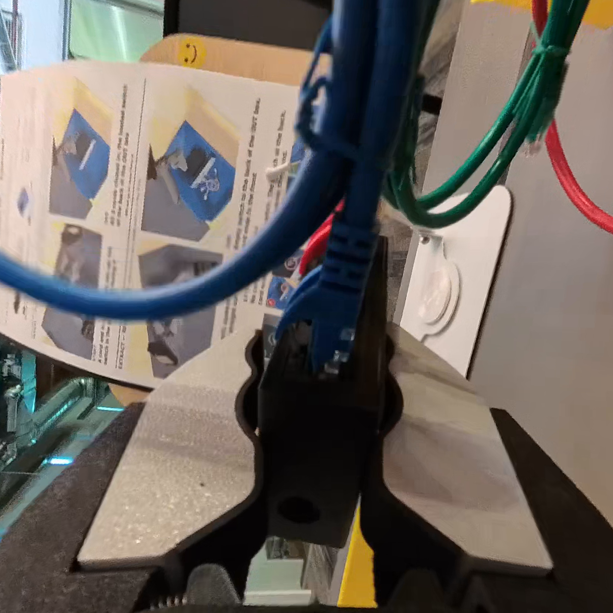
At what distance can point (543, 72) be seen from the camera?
0.425 feet

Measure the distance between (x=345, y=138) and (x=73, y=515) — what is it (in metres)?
0.074

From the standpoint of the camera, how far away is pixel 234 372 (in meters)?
0.102

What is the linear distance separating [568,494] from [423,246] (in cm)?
47.5

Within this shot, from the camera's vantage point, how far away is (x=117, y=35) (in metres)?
3.906

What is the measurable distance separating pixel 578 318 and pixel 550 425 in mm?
80

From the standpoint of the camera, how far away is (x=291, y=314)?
7.9 cm

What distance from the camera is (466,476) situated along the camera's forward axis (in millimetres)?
72

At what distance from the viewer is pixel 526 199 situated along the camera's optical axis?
360 millimetres

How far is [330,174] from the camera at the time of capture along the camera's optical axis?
6.3cm

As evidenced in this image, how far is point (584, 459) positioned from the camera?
25.1cm

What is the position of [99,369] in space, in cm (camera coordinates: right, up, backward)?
(-20.3, -6.5, -40.4)

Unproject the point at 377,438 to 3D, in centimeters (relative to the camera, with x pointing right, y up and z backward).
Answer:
(1.5, -2.8, -8.1)

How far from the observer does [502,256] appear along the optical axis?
376 millimetres

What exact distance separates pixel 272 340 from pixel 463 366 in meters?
0.189

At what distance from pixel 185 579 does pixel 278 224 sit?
0.058 metres

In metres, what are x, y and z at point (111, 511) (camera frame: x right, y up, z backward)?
(-0.033, -0.035, -0.066)

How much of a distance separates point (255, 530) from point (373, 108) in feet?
0.232
